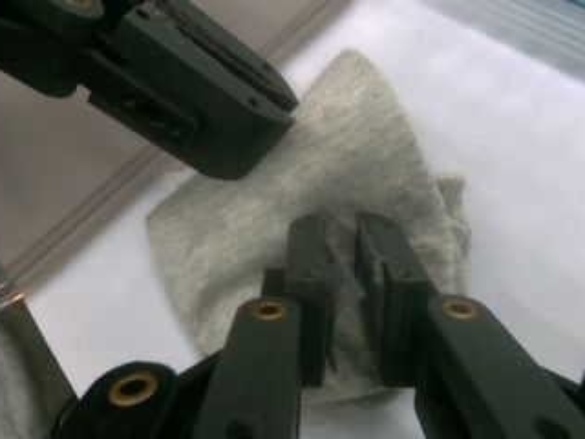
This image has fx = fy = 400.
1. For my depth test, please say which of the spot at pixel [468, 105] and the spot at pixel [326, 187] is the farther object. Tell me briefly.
I'd go with the spot at pixel [468, 105].
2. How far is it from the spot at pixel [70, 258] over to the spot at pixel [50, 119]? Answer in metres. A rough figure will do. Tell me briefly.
Approximately 0.07 metres.
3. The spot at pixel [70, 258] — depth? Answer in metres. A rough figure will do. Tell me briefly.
Roughly 0.14 metres from the viewpoint.
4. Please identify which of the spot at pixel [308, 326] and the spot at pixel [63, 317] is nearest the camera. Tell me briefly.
That's the spot at pixel [308, 326].
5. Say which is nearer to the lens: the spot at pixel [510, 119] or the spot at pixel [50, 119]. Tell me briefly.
The spot at pixel [510, 119] is closer to the camera.
